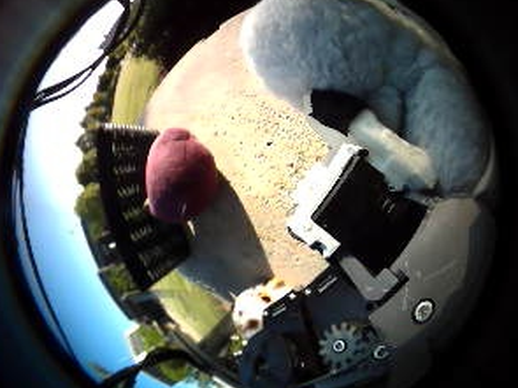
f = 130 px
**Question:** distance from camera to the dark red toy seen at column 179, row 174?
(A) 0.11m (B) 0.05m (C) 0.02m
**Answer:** A

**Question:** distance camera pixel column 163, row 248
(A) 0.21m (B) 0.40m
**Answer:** A

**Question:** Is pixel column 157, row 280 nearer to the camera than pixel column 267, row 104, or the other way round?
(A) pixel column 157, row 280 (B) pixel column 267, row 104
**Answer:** B

